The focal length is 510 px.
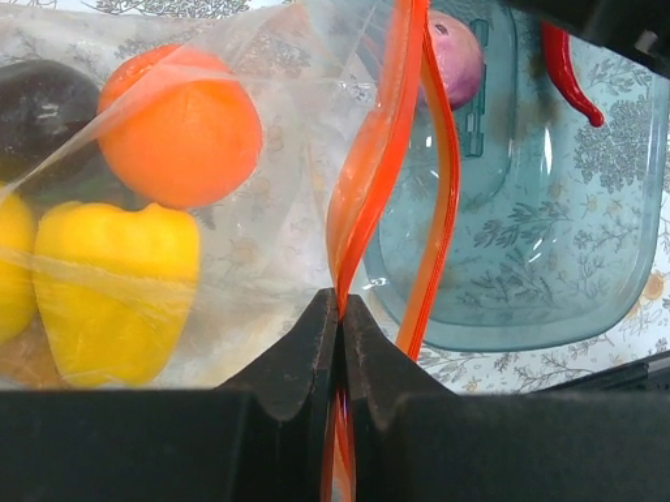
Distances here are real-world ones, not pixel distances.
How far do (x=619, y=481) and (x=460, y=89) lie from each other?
0.311 m

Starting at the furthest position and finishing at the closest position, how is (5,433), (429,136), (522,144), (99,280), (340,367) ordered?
(522,144)
(429,136)
(99,280)
(340,367)
(5,433)

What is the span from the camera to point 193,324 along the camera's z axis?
12.84 inches

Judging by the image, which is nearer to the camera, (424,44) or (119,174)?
(424,44)

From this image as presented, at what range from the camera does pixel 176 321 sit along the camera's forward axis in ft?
0.810

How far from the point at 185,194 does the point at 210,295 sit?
10.1 cm

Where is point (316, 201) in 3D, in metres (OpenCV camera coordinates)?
(-0.013, -0.034, 0.350)

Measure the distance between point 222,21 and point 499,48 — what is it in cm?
22.0

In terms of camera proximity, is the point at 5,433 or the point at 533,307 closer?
the point at 5,433

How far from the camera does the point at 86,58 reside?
0.291 m

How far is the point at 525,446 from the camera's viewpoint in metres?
0.030

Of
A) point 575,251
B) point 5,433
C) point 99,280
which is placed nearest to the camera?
point 5,433

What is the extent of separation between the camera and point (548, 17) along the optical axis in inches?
10.41

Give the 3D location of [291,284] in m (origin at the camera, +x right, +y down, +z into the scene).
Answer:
(-0.029, 0.023, 0.349)

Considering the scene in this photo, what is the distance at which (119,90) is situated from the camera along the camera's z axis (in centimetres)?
23.5

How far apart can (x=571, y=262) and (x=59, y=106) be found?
16.12 inches

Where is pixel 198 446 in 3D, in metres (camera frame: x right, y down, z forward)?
(-0.008, 0.012, 0.031)

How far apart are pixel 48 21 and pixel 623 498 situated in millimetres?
339

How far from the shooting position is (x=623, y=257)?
18.86 inches

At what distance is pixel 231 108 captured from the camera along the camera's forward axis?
24.4cm

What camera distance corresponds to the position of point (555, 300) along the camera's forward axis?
44.8 cm

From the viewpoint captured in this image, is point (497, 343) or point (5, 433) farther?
point (497, 343)

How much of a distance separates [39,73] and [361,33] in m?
0.202
